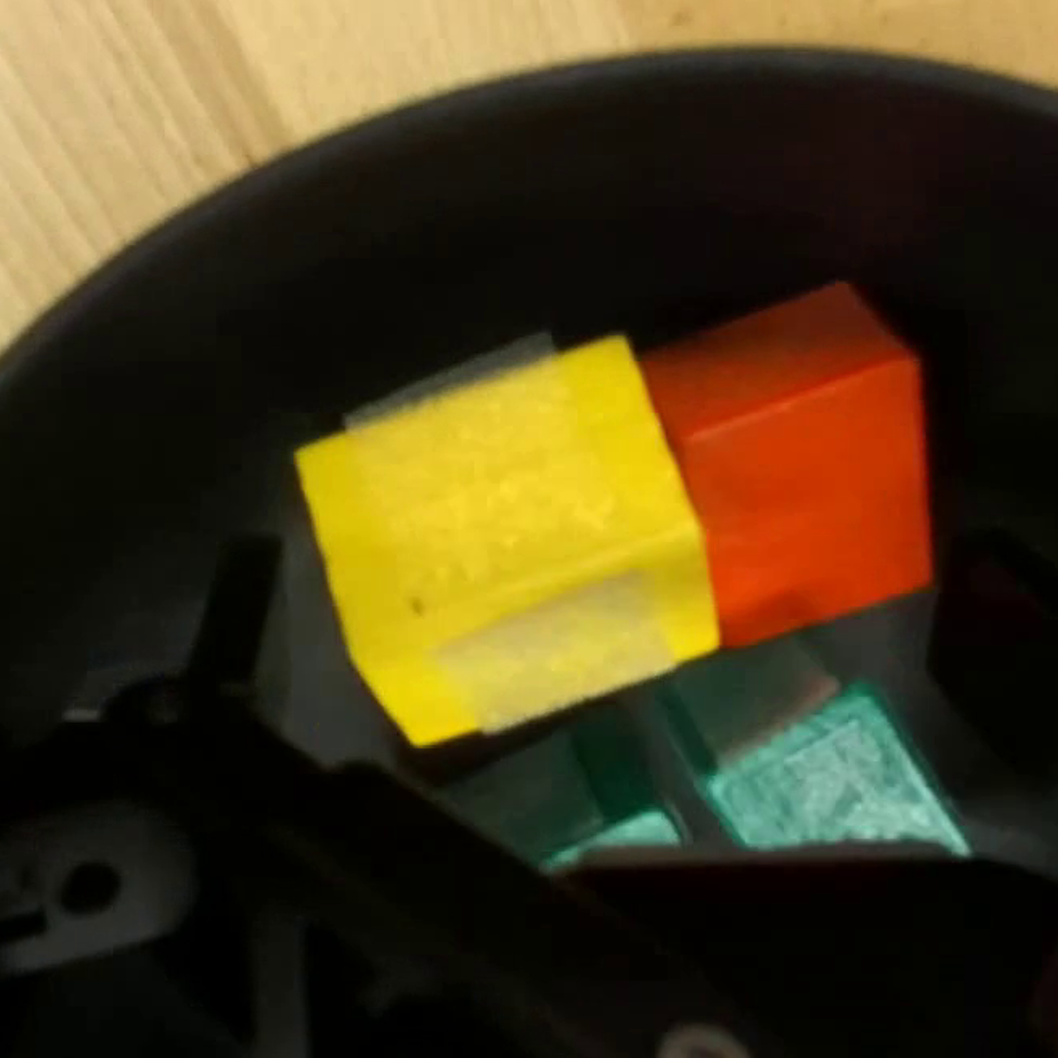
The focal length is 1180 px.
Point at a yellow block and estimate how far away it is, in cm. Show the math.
Location: (497, 499)
Edges: (336, 605), (682, 490)
Apparent size = √((682 − 336)² + (605 − 490)²) = 365 px
Actual size ≈ 4.2 cm
Distance = focal length × actual size ÷ apparent size = 1180 × 4.2 ÷ 365 = 13.6 cm
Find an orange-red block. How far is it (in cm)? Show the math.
Location: (784, 394)
Edges: (763, 312), (850, 611)
Apparent size = √((850 − 763)² + (611 − 312)²) = 311 px
Actual size ≈ 4.0 cm
Distance = focal length × actual size ÷ apparent size = 1180 × 4.0 ÷ 311 = 15.2 cm
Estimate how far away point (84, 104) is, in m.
0.17
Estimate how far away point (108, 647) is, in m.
0.17
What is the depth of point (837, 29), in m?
0.16
